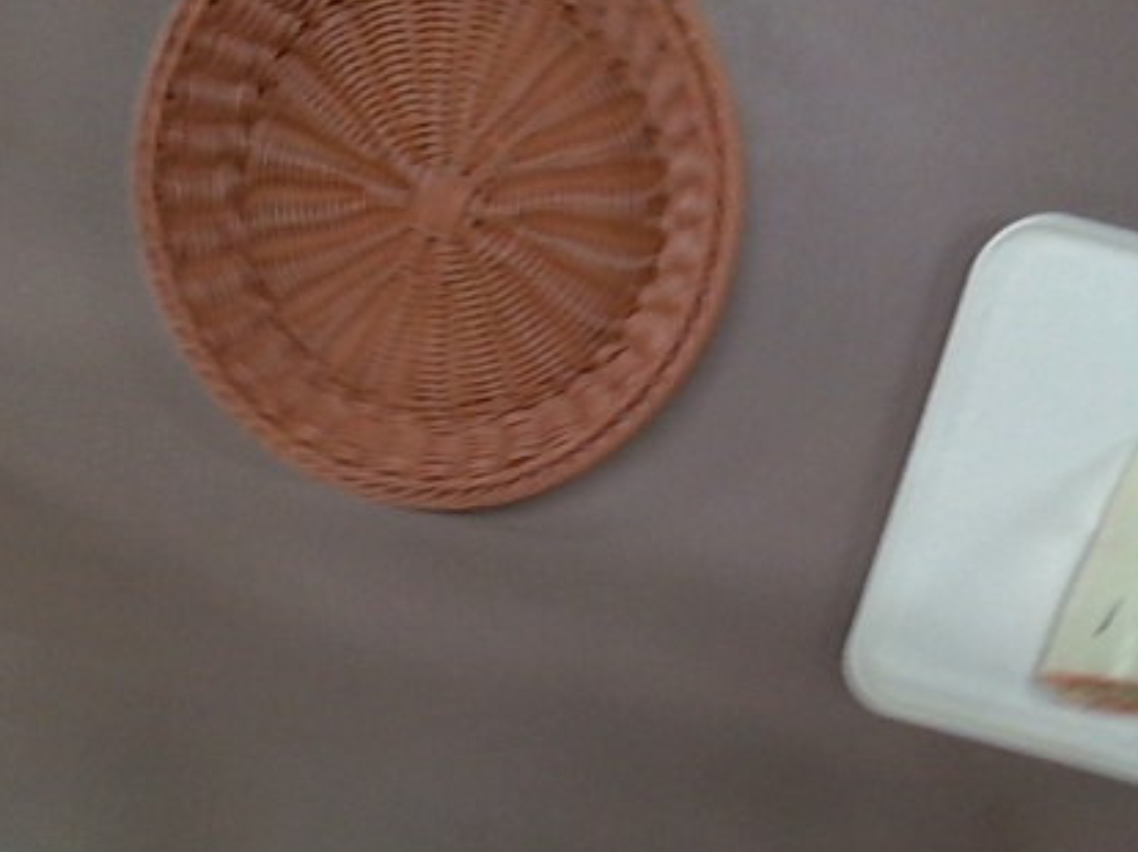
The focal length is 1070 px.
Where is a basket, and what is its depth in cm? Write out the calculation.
Position in the image: (438, 160)
Edge pixels: (136, 195), (738, 195)
Apparent size = 738 − 136 = 602 px
True size ≈ 28.9 cm
Distance from the camera = focal length × true size / apparent size = 1070 × 28.9 / 602 = 51.4 cm
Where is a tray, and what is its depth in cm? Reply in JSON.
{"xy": [1098, 333], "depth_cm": 52.6}
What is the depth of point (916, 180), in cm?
52.0
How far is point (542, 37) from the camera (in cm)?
51.3
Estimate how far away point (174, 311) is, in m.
0.529
